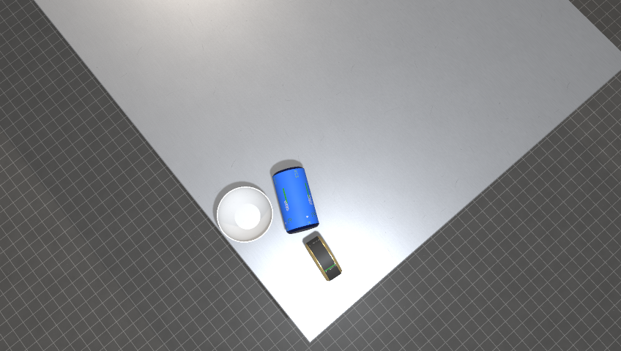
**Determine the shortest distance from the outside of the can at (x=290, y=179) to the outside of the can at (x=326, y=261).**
Approximately 1.8cm

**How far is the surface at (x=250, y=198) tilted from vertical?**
Approximately 42°

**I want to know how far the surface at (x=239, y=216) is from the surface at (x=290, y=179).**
Approximately 14.0cm

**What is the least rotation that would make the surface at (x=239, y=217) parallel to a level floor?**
Approximately 1°

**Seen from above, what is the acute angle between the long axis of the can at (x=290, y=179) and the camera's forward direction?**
Approximately 16°

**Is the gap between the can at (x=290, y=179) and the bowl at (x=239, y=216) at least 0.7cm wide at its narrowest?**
Yes

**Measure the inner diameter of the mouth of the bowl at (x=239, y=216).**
Approximately 10.6cm

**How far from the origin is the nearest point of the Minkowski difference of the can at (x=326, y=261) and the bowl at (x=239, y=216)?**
Approximately 7.6cm

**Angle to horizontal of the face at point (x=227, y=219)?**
Approximately 51°

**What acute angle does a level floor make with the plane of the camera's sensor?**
Approximately 11°

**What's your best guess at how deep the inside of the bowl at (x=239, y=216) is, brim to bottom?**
Approximately 4.1cm

